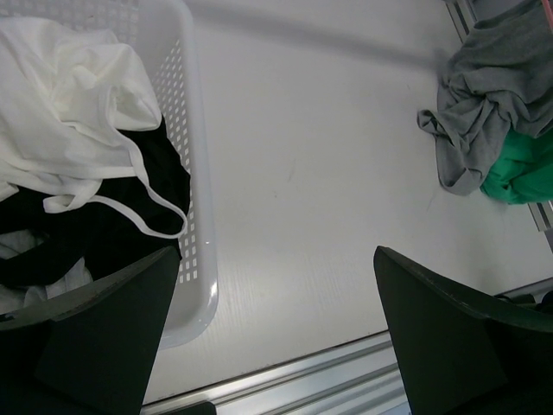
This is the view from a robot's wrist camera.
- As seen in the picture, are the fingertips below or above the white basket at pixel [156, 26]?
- below
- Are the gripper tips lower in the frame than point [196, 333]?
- no
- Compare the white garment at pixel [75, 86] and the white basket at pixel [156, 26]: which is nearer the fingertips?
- the white garment
